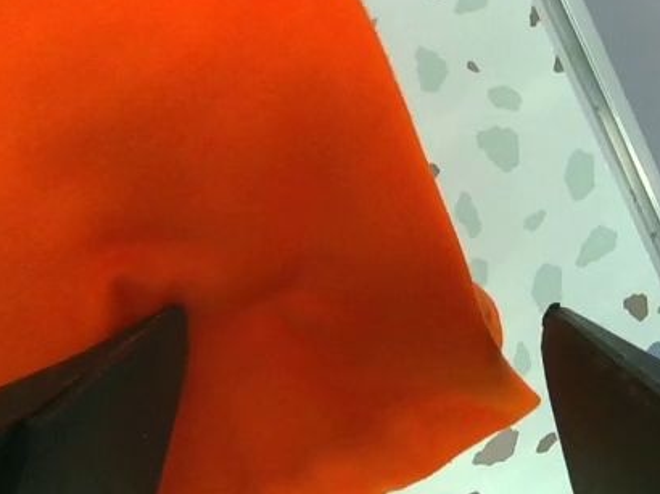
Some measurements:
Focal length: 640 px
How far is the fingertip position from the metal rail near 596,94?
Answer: roughly 6.4 inches
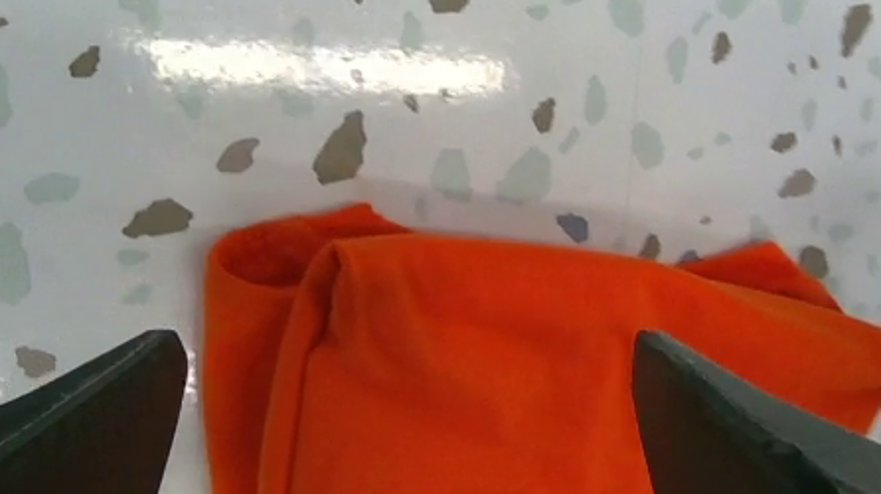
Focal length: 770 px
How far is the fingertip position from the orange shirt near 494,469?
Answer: roughly 5.1 inches
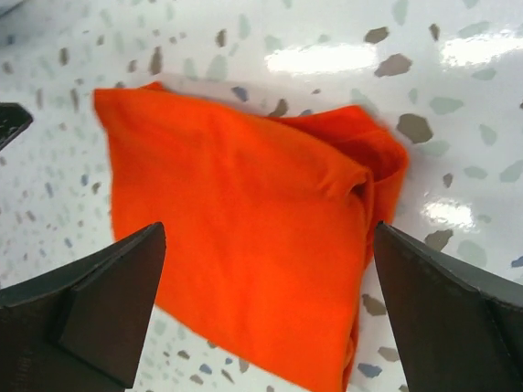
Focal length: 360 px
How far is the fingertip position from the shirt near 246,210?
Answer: roughly 4.1 inches
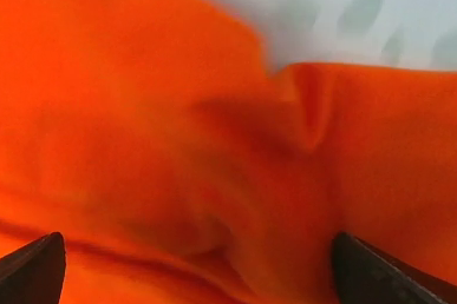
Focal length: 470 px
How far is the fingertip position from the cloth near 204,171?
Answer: roughly 1.0 inches
